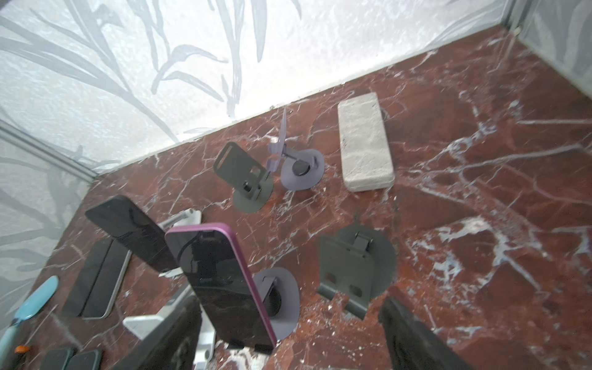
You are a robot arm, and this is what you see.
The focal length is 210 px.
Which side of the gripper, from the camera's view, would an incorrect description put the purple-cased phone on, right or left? right
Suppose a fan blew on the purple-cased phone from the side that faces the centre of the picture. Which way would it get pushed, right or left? left
